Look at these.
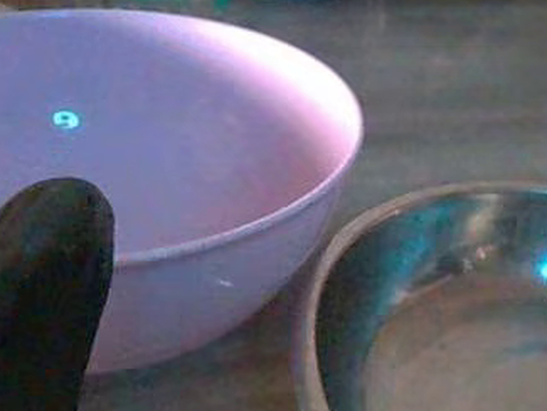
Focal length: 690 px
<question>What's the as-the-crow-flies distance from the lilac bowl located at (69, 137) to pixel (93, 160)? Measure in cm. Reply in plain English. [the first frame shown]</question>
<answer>roughly 1 centimeter</answer>
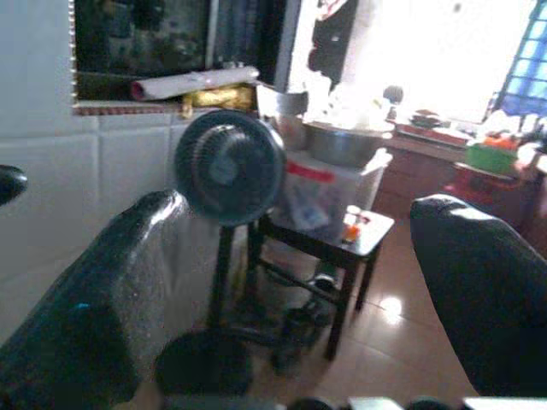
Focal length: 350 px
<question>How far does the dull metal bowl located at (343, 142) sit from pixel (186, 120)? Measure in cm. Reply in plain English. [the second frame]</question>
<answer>About 42 centimeters apart.</answer>
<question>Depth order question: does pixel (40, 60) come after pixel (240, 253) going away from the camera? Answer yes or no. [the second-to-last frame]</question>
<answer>Yes</answer>
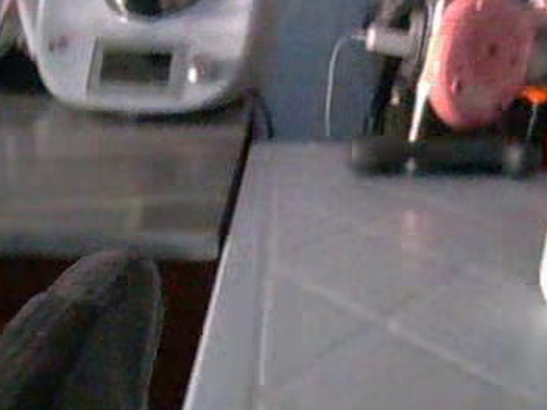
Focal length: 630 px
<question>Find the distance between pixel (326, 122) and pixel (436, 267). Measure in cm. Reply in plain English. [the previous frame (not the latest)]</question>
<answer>I get 93 centimeters.</answer>
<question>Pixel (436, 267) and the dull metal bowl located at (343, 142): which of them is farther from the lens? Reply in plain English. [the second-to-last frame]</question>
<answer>The dull metal bowl located at (343, 142) is deeper.</answer>
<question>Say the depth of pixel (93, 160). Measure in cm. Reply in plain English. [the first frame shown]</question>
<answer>22 centimeters.</answer>
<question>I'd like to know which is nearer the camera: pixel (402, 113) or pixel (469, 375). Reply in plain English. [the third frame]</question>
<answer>Pixel (469, 375) is closest.</answer>
